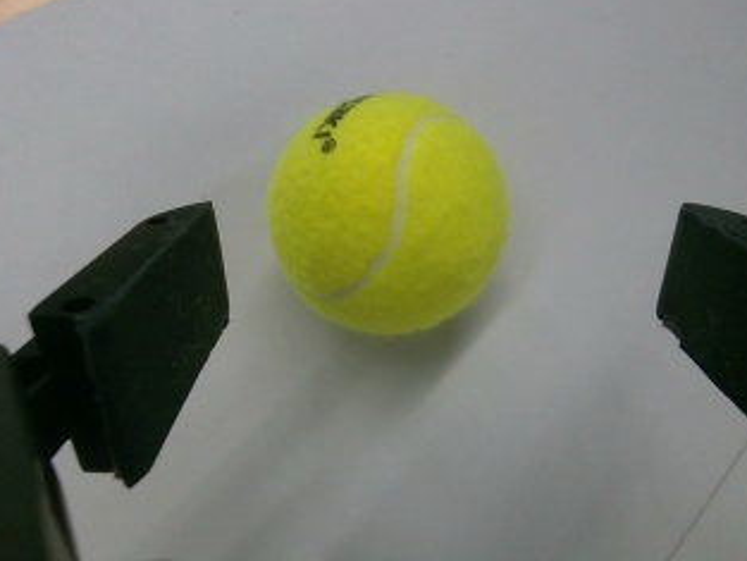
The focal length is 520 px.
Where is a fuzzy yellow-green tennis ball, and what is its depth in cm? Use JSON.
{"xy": [387, 185], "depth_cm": 11.5}
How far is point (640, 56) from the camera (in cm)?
23.0
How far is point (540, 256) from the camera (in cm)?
18.2
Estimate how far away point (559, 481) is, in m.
0.152
